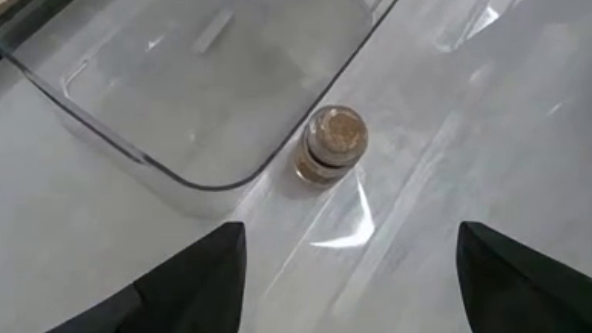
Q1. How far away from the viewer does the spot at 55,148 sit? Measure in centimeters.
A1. Around 33.0 centimeters.

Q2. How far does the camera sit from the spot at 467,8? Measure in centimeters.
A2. Roughly 43.6 centimeters.

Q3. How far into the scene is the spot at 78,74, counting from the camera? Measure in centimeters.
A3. That's 34.9 centimeters.

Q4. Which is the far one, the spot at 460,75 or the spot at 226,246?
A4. The spot at 460,75 is farther.

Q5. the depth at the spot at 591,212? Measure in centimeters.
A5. I'd say 38.9 centimeters.

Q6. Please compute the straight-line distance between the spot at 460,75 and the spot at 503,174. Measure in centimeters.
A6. I get 8.9 centimeters.

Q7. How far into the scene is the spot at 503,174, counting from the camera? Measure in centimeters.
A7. 38.7 centimeters.

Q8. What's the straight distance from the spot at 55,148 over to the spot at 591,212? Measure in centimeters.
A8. I get 40.2 centimeters.

